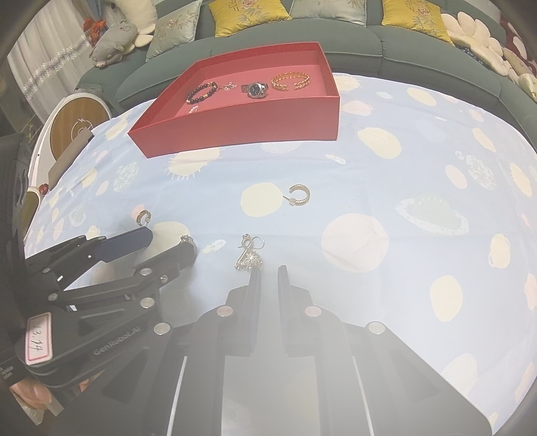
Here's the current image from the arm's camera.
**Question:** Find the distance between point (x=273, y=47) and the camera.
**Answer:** 27.6 centimetres.

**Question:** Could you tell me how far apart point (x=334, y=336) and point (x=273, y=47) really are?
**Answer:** 40.7 centimetres.

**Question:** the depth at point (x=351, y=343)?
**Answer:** 6.2 centimetres.

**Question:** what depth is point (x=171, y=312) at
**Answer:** 13.1 centimetres.

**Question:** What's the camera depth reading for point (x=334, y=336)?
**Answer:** 6.1 centimetres.

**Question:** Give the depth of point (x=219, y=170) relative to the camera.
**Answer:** 19.2 centimetres.

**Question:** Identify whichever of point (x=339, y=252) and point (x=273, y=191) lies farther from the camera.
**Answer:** Point (x=273, y=191).

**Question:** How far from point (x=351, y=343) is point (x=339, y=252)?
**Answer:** 7.6 centimetres.

